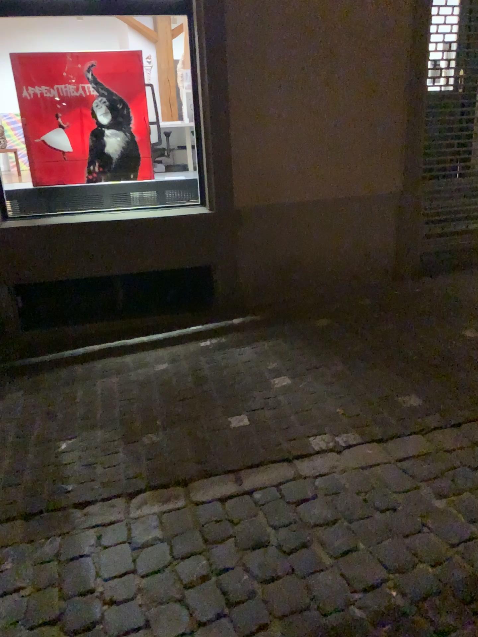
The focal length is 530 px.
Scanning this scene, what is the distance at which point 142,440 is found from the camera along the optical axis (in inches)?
104

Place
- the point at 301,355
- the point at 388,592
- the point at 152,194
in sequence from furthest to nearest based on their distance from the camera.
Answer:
the point at 152,194 → the point at 301,355 → the point at 388,592

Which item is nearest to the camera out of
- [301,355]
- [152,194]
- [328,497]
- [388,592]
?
[388,592]

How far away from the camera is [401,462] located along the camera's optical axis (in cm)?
230

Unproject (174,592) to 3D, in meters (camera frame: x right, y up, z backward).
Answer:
(-0.21, -0.94, -1.76)

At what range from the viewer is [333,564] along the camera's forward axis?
1799 mm

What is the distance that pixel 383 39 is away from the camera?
380 cm

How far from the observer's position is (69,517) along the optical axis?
2.19 m

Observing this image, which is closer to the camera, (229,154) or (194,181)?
(229,154)

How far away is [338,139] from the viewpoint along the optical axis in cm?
393

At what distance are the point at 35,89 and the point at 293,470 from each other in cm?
317

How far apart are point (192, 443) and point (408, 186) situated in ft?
9.15

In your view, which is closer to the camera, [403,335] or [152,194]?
[403,335]

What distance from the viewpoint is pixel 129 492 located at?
229 centimetres

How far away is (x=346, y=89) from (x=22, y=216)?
2.52 m

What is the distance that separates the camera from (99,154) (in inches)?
155

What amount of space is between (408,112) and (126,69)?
2109mm

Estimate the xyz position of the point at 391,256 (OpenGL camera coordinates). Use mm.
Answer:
(1251, 452, -4320)

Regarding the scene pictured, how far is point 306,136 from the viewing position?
3.87 meters

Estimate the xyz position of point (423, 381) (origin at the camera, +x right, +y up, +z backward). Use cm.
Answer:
(102, -38, -292)

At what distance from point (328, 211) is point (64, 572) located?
308cm

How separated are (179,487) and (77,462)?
0.56 meters

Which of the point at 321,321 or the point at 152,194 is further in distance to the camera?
the point at 152,194
